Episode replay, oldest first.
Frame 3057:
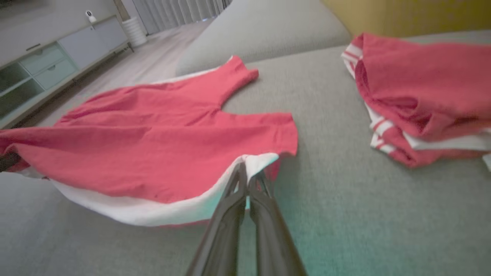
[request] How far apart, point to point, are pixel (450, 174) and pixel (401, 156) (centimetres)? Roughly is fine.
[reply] Approximately 4 centimetres.
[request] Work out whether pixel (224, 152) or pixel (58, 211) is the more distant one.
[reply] Pixel (58, 211).
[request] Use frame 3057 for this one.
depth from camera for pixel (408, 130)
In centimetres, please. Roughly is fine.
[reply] Approximately 14 centimetres.
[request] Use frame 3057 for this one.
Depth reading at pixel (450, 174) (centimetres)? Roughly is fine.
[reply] Approximately 13 centimetres.
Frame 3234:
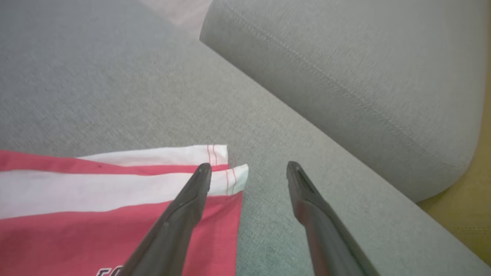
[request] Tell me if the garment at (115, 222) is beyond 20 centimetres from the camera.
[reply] Nope.
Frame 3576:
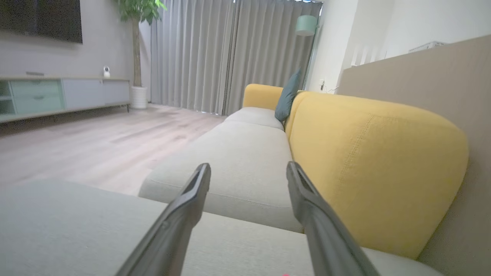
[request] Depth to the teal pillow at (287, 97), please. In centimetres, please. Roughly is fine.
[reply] Approximately 171 centimetres.
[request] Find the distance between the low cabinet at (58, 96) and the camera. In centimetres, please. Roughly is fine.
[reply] Approximately 185 centimetres.
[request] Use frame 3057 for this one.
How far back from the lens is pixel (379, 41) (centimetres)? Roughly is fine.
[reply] Approximately 20 centimetres.
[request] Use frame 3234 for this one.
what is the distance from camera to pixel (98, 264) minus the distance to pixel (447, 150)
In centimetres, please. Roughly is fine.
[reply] Approximately -17 centimetres.
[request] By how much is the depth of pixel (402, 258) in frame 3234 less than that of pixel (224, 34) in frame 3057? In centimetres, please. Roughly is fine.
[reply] 46 centimetres.
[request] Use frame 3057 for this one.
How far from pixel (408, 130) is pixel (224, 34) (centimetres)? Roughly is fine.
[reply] Approximately 66 centimetres.
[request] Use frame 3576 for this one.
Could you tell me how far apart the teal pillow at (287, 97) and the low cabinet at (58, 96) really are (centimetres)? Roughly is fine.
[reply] Approximately 231 centimetres.
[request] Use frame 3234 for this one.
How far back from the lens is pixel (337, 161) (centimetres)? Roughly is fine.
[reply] Approximately 21 centimetres.
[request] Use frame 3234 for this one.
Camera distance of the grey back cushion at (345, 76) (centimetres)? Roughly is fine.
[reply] Approximately 29 centimetres.
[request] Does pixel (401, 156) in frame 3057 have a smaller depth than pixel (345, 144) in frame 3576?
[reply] Yep.
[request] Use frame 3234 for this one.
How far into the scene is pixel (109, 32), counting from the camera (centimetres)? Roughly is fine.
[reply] Approximately 21 centimetres.
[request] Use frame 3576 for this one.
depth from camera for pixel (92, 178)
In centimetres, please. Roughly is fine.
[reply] Approximately 114 centimetres.
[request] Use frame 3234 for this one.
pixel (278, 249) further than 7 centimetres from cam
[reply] Yep.
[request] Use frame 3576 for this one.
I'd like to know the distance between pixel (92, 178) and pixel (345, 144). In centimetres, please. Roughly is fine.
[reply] Approximately 138 centimetres.
